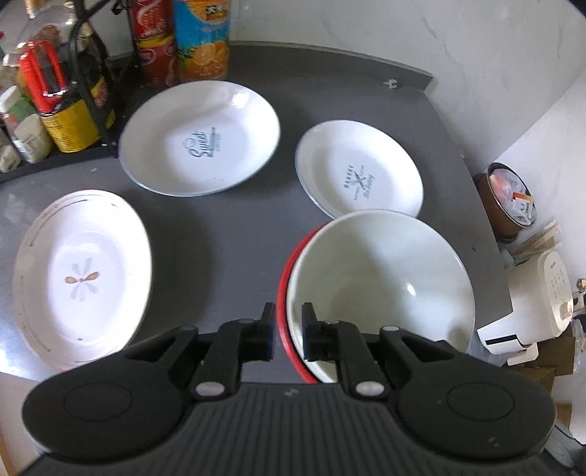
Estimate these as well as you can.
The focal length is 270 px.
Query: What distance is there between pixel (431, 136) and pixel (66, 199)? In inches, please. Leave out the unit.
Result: 22.6
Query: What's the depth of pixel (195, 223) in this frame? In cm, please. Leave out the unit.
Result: 28.6
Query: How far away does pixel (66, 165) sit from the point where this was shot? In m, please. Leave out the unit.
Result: 0.279
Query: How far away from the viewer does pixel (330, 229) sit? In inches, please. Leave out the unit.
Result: 7.7
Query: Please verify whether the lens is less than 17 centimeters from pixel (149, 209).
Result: no
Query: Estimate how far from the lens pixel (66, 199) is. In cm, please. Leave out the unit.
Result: 23.3
